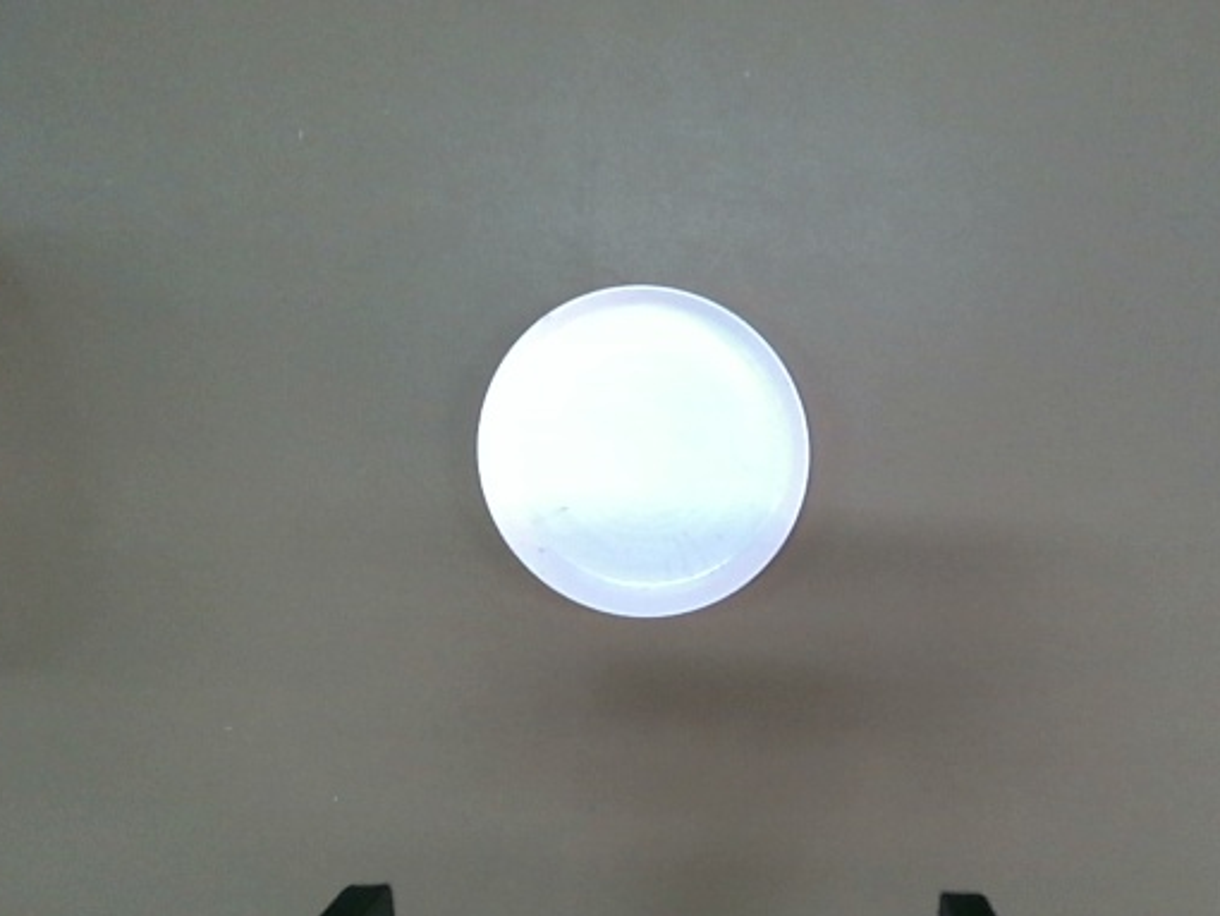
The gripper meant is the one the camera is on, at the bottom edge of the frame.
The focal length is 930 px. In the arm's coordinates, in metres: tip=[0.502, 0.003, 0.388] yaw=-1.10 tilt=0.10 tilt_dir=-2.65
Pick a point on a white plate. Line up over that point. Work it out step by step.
White plate: pixel (642, 443)
Where the gripper would land: (708, 540)
Gap right in the image ≈ -0.036 m
Gap up in the image ≈ 0.057 m
Image right, in the arm's axes = (cos(yaw), sin(yaw)) = (cos(-1.10), sin(-1.10)) = (0.454, -0.891)
Image up, in the arm's axes = (-sin(yaw), cos(yaw)) = (0.891, 0.454)
Move = gap right · image right + gap up · image up = -0.036 · (0.454, -0.891) + 0.057 · (0.891, 0.454) = (0.034, 0.058) m
Goal = tip + move = (0.502, 0.003) + (0.034, 0.058) = (0.536, 0.061) m
Length of the move = √(0.034² + 0.058²) = 0.067 m
Lined up already (within 0.02 m)? 0.067 ≥ 0.02, so no
